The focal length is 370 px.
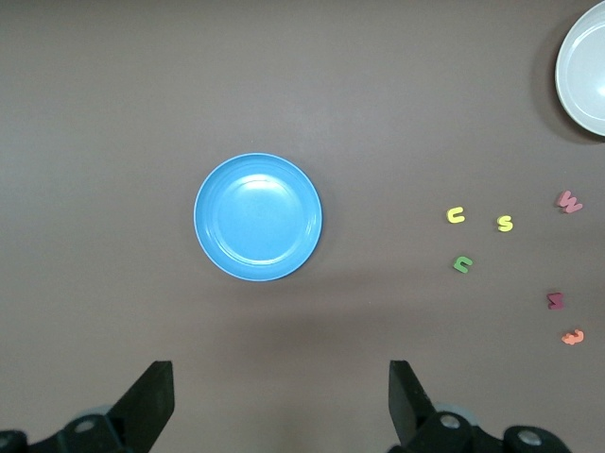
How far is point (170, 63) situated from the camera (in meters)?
0.564

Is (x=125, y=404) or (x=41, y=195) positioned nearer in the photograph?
(x=125, y=404)

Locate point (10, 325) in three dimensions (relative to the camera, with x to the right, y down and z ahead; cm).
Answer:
(-50.2, 16.1, 61.9)

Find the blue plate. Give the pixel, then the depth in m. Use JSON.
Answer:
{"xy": [257, 216], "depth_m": 0.580}

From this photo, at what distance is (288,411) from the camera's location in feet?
2.028

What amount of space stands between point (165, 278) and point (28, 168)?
285 mm

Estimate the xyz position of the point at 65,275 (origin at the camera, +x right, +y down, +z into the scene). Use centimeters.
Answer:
(-40.0, 7.4, 60.6)

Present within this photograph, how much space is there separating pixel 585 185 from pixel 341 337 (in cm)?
45.0

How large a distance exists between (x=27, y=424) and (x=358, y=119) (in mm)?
767

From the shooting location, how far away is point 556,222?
1.872 feet

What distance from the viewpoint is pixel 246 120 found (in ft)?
1.868

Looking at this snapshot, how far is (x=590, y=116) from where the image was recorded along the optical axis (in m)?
0.546

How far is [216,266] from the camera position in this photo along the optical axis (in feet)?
1.954

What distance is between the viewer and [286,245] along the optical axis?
581 mm

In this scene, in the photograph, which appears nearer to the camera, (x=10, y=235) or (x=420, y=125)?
(x=420, y=125)

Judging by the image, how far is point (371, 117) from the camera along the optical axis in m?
0.562

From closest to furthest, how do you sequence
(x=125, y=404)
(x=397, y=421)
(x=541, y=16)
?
(x=125, y=404) < (x=397, y=421) < (x=541, y=16)

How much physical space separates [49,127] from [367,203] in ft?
1.710
